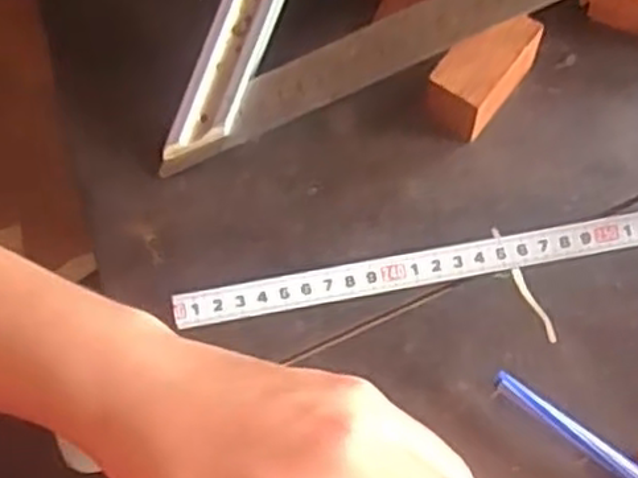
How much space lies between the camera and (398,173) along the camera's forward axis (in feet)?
1.376

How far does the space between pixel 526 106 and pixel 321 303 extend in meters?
0.141

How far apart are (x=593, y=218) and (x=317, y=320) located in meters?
0.136

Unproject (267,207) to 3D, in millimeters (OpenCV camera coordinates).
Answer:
(-24, -15, 419)

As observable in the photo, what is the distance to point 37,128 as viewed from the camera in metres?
1.488

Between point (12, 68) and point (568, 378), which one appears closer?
point (568, 378)

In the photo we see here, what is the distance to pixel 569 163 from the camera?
417mm

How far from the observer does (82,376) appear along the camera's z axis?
0.975 feet

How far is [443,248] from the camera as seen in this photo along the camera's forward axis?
0.401m

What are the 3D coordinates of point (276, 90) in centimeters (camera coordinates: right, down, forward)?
(-2.0, -7.0, 41.8)

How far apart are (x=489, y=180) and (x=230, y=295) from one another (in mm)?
133

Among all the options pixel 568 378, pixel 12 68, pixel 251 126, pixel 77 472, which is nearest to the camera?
pixel 568 378

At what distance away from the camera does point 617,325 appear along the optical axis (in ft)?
1.270

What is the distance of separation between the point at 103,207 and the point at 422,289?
157mm

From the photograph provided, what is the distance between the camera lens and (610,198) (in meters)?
0.408

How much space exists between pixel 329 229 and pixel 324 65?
0.077 m

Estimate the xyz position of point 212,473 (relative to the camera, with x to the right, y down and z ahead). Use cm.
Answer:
(-3.3, 7.4, 28.1)

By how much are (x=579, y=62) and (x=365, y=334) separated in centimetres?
17.7

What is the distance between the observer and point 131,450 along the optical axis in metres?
0.289

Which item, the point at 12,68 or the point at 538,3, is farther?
the point at 12,68

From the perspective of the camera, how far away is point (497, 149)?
42.4 centimetres

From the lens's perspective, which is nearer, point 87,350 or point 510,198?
point 87,350

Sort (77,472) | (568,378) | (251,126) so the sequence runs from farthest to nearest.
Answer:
(77,472), (251,126), (568,378)
